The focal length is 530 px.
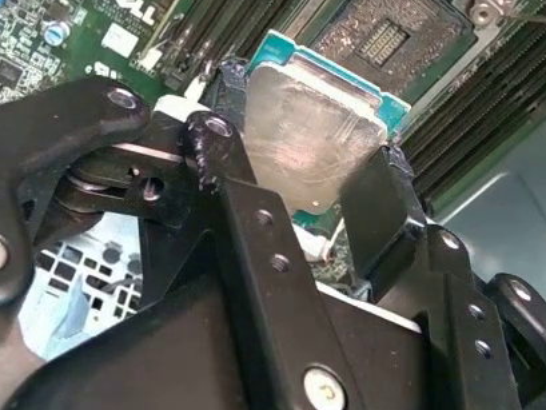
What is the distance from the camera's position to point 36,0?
0.219m

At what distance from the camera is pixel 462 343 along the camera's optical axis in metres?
0.085

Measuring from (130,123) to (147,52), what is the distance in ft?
0.406

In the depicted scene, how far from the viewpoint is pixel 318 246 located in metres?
0.298

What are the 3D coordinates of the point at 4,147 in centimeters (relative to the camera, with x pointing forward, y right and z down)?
(7.5, -3.9, -0.8)

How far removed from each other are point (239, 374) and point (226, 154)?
0.047m

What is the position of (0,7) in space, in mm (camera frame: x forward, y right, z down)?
(220, -118, -85)

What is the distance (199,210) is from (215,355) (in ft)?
0.105

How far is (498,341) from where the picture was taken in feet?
0.298

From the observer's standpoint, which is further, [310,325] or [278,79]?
[278,79]

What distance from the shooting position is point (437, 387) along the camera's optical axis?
0.080 meters

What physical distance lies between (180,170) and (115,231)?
227 mm

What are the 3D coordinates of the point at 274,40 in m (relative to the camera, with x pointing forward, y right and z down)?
(0.132, 0.000, -0.042)

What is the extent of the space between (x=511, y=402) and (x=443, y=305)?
0.020 m

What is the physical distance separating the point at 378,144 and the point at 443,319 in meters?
0.067

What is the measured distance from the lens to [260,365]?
0.212 feet

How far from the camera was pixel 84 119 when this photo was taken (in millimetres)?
90

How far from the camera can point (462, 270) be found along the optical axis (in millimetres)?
112

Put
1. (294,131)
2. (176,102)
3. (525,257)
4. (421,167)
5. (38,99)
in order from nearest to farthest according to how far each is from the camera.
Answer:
(38,99)
(176,102)
(294,131)
(525,257)
(421,167)

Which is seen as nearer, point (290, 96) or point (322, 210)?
point (290, 96)

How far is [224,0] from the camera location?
21.5 centimetres

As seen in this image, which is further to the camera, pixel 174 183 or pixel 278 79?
pixel 278 79

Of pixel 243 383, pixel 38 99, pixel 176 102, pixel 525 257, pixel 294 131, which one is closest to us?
pixel 243 383
